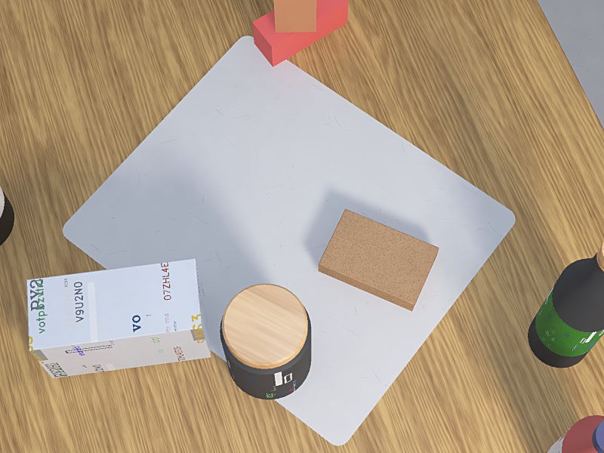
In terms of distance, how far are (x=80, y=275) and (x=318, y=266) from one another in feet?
0.771

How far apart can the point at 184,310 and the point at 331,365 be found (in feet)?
0.540

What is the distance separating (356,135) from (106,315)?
34.0cm

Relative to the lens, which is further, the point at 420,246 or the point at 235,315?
the point at 420,246

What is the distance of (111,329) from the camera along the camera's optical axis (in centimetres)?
95.5

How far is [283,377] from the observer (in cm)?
95.8

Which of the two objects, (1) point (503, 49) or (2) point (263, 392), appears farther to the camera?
(1) point (503, 49)

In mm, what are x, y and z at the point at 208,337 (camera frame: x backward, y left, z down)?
(-1046, 91, 108)

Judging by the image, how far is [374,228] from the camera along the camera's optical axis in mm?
1070

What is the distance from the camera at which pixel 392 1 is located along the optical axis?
120.4cm

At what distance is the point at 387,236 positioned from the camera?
3.500ft

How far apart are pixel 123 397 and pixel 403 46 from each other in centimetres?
48.3

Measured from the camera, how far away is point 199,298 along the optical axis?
3.212 feet

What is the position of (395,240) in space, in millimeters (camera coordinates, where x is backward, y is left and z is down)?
(-1065, -93, 14)

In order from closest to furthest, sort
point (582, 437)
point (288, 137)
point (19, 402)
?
point (582, 437) < point (19, 402) < point (288, 137)

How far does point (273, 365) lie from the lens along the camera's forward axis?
92.3 cm

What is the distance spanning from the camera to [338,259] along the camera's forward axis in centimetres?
105.8
